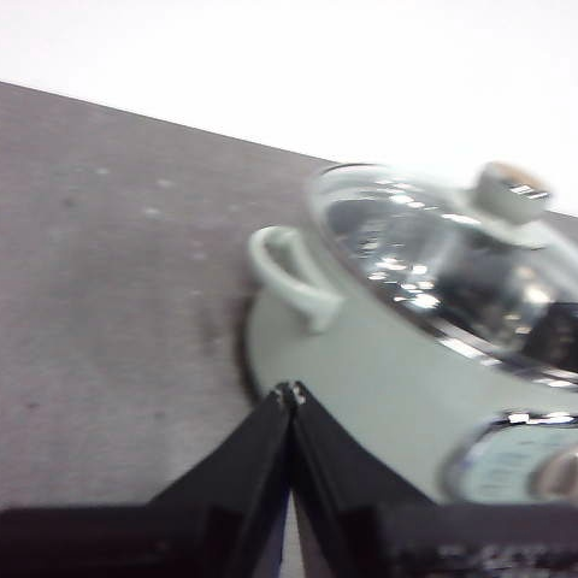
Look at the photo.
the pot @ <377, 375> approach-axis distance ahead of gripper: 139 millimeters
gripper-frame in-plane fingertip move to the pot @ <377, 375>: right by 47 millimeters, then down by 71 millimeters
